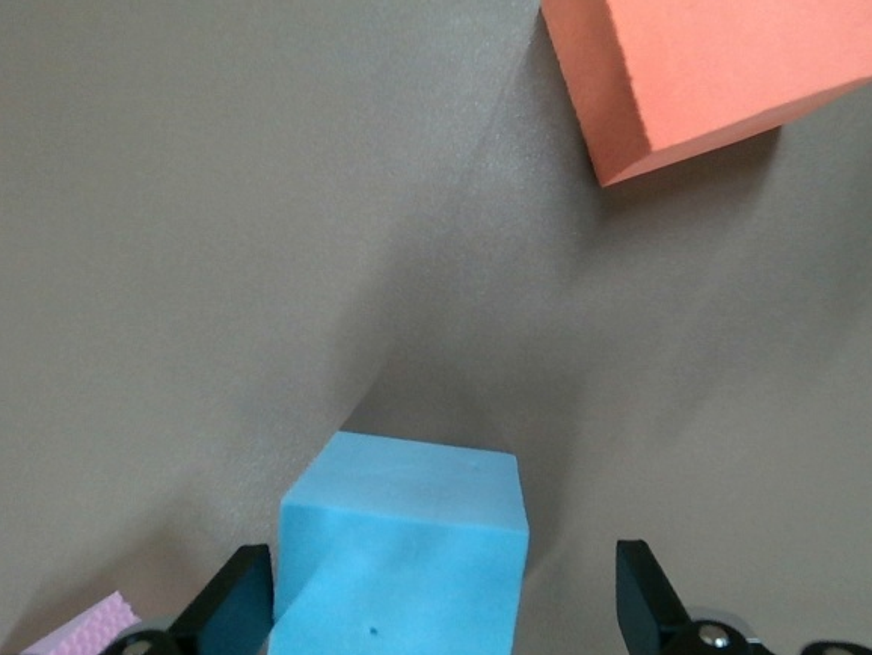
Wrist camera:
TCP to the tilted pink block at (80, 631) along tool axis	2 cm
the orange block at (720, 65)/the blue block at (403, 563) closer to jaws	the blue block
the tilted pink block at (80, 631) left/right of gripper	left
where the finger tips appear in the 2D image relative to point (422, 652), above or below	above
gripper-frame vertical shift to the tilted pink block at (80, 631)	down 4 cm
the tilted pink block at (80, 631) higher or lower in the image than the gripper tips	lower
